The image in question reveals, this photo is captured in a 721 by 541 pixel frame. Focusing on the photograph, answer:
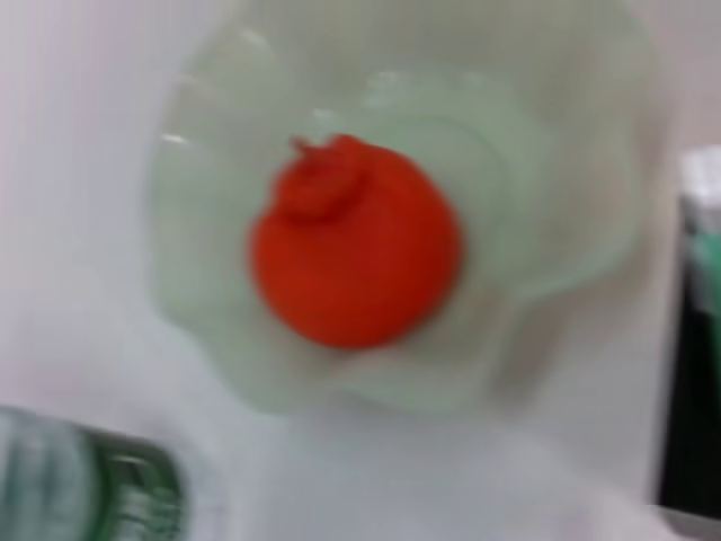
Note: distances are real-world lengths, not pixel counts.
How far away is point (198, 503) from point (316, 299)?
108mm

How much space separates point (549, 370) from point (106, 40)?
0.35m

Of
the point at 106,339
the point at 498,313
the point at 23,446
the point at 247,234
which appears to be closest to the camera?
the point at 23,446

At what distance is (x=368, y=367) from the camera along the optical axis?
0.24m

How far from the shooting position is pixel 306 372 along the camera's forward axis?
0.882 ft

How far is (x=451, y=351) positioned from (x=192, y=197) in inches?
5.45

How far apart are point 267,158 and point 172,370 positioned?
0.375ft

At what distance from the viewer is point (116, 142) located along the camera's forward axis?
40.8 cm

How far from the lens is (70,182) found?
0.41 m

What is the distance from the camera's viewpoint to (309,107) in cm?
34.3

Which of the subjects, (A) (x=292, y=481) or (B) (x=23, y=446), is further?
(A) (x=292, y=481)

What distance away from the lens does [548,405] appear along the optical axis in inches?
10.24

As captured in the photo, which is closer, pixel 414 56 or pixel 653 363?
pixel 653 363

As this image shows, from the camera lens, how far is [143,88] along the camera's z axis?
0.41m

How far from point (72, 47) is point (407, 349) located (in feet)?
1.08

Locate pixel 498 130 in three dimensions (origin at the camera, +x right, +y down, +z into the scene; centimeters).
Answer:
(5.8, -6.3, 30.4)

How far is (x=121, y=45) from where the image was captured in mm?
436

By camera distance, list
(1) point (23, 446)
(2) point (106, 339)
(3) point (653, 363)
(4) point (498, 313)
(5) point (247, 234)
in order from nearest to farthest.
(1) point (23, 446)
(3) point (653, 363)
(4) point (498, 313)
(5) point (247, 234)
(2) point (106, 339)

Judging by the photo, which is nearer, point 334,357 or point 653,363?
point 653,363

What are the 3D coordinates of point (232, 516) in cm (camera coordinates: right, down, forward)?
(-5.8, 10.5, 29.6)

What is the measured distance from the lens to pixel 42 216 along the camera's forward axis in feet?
1.35

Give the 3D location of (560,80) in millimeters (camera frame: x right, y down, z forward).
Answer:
(77, -77, 276)

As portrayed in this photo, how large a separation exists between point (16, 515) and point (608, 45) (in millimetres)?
259
